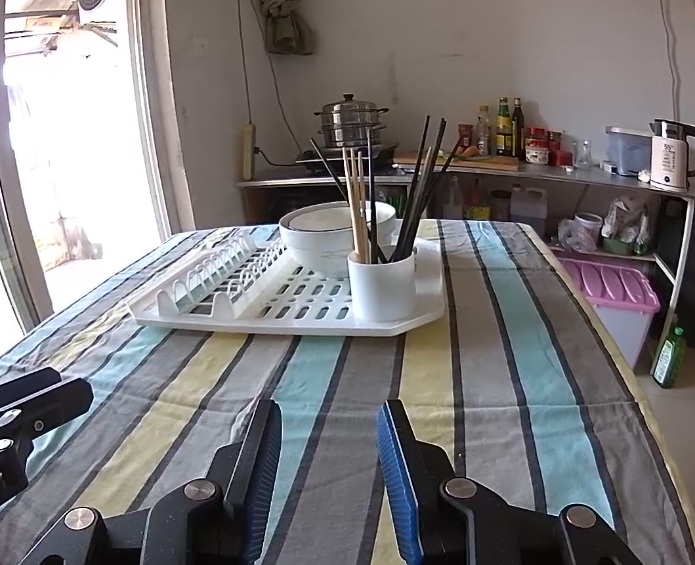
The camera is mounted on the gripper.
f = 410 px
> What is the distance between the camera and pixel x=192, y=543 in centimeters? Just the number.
5.8
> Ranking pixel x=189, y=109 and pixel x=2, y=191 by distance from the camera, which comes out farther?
pixel x=189, y=109
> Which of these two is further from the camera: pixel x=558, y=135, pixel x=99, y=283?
pixel x=558, y=135
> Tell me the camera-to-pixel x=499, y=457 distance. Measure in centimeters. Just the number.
24.2
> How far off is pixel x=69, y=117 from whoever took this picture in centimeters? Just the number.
236.1
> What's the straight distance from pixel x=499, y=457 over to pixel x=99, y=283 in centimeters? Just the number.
67.2
